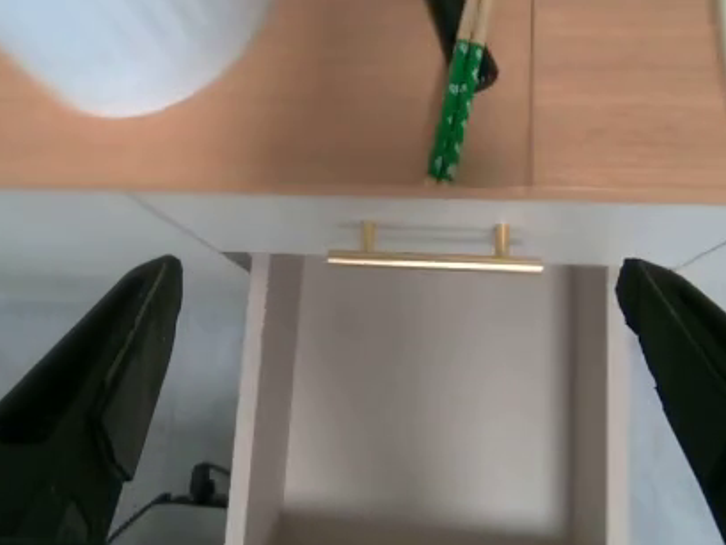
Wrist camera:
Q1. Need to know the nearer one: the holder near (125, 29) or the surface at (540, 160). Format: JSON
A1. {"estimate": "holder near (125, 29)"}

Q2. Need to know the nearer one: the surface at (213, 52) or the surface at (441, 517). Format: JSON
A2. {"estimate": "surface at (213, 52)"}

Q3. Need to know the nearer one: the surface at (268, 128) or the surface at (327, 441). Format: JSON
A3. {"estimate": "surface at (268, 128)"}

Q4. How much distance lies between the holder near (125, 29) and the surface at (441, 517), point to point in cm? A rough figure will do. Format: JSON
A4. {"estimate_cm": 58}

